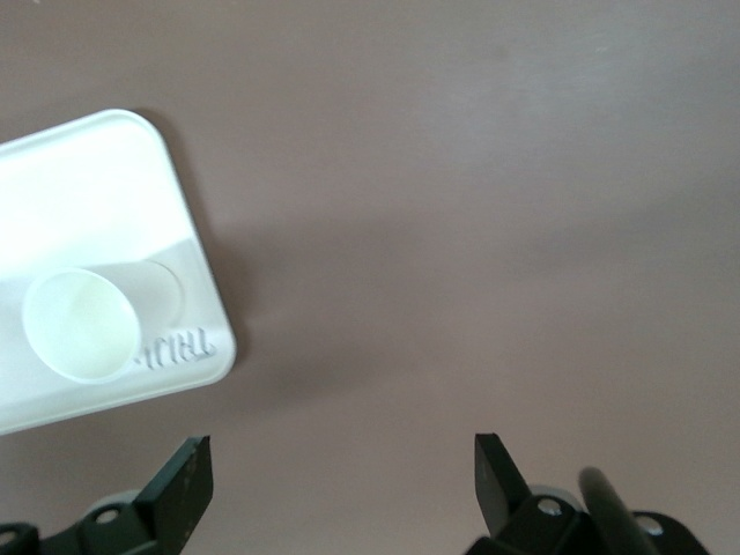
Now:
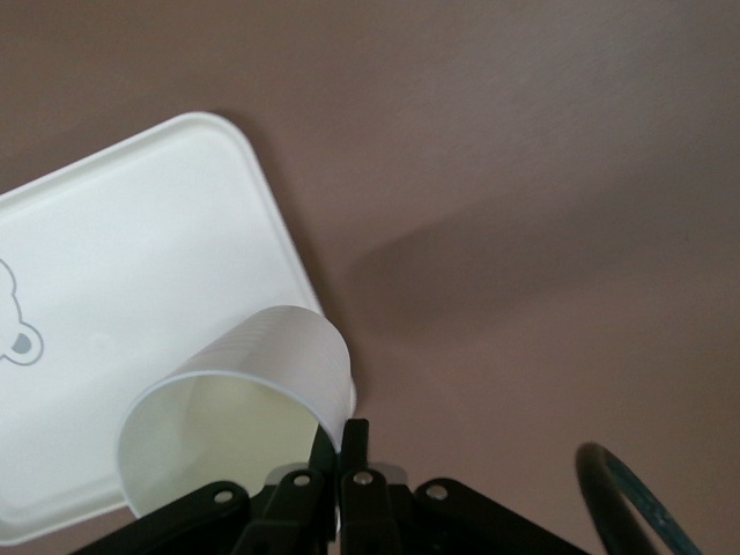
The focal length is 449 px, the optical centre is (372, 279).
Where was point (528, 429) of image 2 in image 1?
[377, 395]
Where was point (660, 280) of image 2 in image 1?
[487, 283]
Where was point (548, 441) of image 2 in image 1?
[392, 407]
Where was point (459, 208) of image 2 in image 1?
[327, 207]
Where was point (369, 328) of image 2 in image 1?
[251, 297]
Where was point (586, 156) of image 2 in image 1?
[430, 176]
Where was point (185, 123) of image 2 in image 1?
[111, 116]
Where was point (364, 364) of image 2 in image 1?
[246, 327]
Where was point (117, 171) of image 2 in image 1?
[56, 148]
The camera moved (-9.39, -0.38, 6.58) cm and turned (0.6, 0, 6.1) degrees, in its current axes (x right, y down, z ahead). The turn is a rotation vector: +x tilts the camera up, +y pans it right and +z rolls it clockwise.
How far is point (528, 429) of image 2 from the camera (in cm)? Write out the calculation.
In image 1: (377, 395)
Lens distortion: small
Corrected for the turn = (377, 395) rotated by (-0.6, 0, -6.1) degrees = (390, 399)
Disparity in x = 390 - 528 = -138 px
Pixels from centre = 390 - 372 = 18 px
Depth = (focal length · move right - pixels from centre · move ahead) / disparity = (449 · (-9.39) - 18 · 6.58) / (-138) = (-4216.11 - 118.44) / (-138) = -4334.55 / (-138) = 31.4 cm
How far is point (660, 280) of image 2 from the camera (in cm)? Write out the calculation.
In image 1: (487, 283)
Lens distortion: small
Corrected for the turn = (487, 283) rotated by (-0.6, 0, -6.1) degrees = (487, 275)
Disparity in x = 487 - 660 = -173 px
Pixels from centre = 487 - 372 = 115 px
Depth = (focal length · move right - pixels from centre · move ahead) / disparity = (449 · (-9.39) - 115 · 6.58) / (-173) = (-4216.11 - 756.7) / (-173) = -4972.81 / (-173) = 28.7 cm
